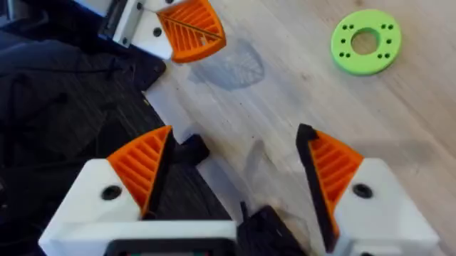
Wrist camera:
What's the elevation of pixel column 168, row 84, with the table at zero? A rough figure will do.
0 millimeters

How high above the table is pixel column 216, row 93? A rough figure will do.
0 millimeters

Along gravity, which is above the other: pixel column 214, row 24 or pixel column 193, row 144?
pixel column 214, row 24

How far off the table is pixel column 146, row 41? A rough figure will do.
182 millimeters

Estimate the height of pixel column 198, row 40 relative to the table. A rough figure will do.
171 millimeters

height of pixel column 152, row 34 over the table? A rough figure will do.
181 millimeters

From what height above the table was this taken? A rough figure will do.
419 millimeters

